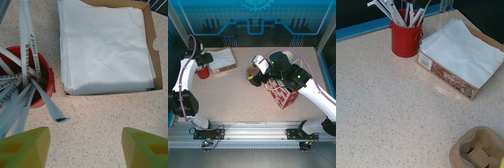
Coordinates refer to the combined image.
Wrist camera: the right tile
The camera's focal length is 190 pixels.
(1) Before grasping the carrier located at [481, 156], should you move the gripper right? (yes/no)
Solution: Yes.
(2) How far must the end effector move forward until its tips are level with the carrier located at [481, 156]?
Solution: 239 millimeters.
